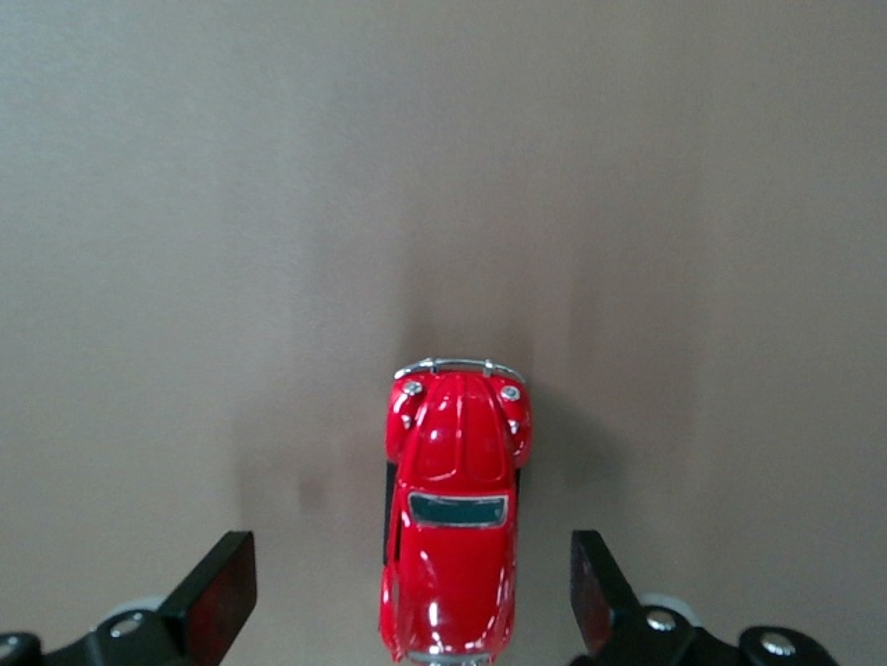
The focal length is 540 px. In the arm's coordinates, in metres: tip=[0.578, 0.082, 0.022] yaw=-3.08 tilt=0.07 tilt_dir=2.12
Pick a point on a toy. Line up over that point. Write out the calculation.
Toy: at (453, 521)
Where the gripper would land: (414, 542)
Error right in the image ≈ 0.012 m
Error up in the image ≈ 0.013 m
Image right, in the arm's axes = (cos(yaw), sin(yaw)) = (cos(-3.08), sin(-3.08)) = (-0.998, -0.062)
Image up, in the arm's axes = (-sin(yaw), cos(yaw)) = (0.062, -0.998)
Move = error right * image right + error up * image up = 0.012 * (-0.998, -0.062) + 0.013 * (0.062, -0.998) = (-0.011, -0.014) m
Goal = tip + move = (0.578, 0.082) + (-0.011, -0.014) = (0.567, 0.068) m
Length of the move = sqrt((-0.011)^2 + (-0.014)^2) = 0.018 m
Lined up already (within 0.02 m)? 0.018 < 0.02, so yes
